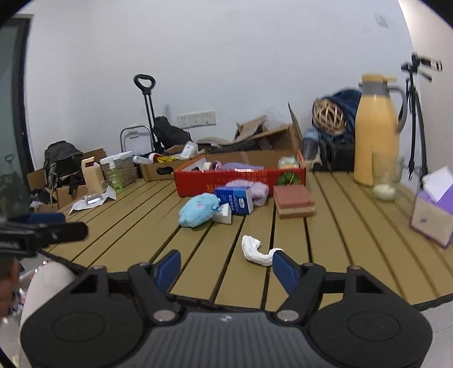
### Which is it in the photo: is the box seen at (191, 183) to the left or to the right of the fluffy lilac cloth seen at (260, 190)?
A: right
B: left
B: left

### Is a finger opening of 4.2 in wide enough for the plush seen at (200, 209)?
A: No
B: Yes
B: Yes

### With respect to the box seen at (191, 183), what is the relative position of the plush seen at (200, 209) along the camera's left/right, up/down and forward/back axes?
A: 1.7 in to the left, then 2.4 in down, then 5.8 in back
B: 1.7 in to the right, then 2.4 in down, then 5.8 in back
C: 1.7 in to the left, then 2.4 in up, then 5.8 in back
D: 1.7 in to the right, then 2.4 in up, then 5.8 in back
B: 1.7 in to the right, then 2.4 in down, then 5.8 in back

